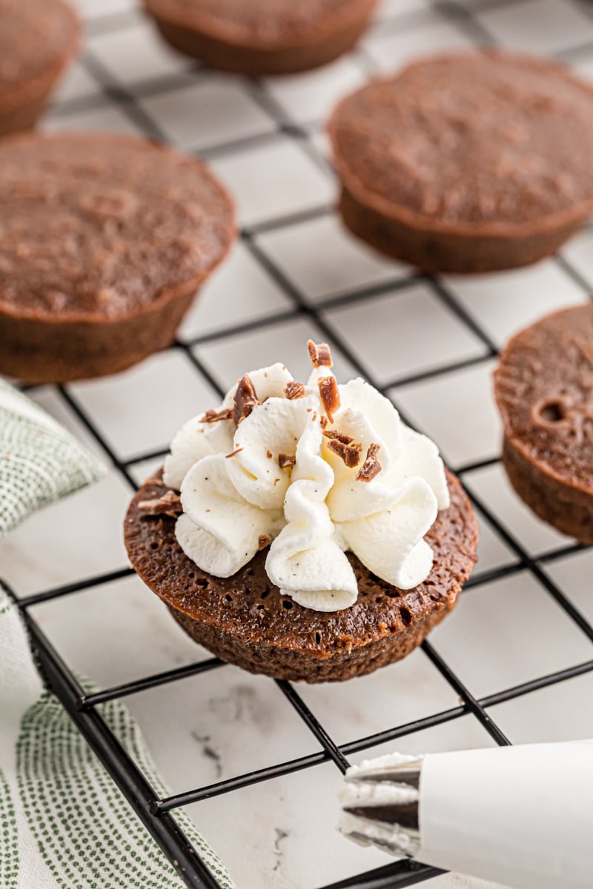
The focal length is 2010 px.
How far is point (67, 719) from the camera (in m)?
0.456
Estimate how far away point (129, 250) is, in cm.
52.8
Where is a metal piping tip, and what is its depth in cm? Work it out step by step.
Location: (388, 774)
Opposite edges: (344, 777), (419, 773)
Apparent size = sqrt((419 - 344)**2 + (777 - 773)**2) = 75 px
Real size ~ 1.5 cm
Depth = focal length * real size / apparent size = 2010 * 1.5 / 75 = 40.2 cm
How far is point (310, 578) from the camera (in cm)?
42.0
